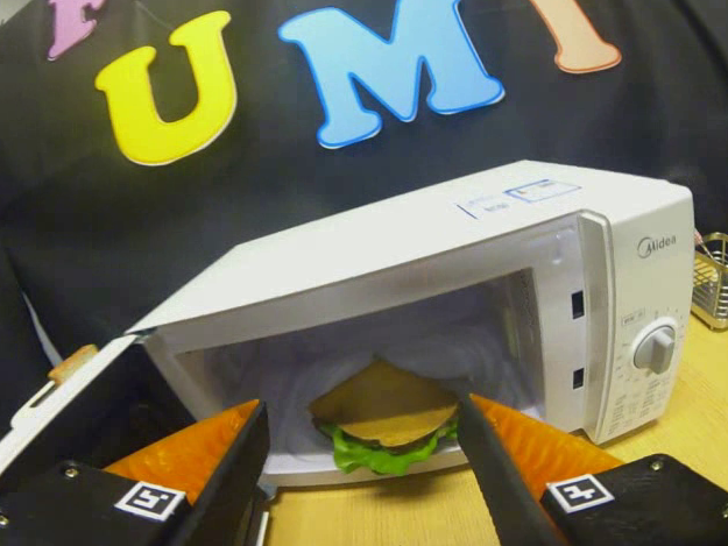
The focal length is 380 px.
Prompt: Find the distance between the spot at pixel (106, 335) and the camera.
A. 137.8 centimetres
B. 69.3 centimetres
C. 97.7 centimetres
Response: B

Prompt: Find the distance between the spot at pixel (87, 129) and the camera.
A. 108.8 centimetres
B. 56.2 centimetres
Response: B

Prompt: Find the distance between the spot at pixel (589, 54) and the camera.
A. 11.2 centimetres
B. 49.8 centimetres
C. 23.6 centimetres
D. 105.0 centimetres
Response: B

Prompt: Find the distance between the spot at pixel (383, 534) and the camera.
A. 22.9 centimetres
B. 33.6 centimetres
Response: A

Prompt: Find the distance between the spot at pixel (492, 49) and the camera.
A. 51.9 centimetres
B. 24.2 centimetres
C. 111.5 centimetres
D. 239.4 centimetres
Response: A

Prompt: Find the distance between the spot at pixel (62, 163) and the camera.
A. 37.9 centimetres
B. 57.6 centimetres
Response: B

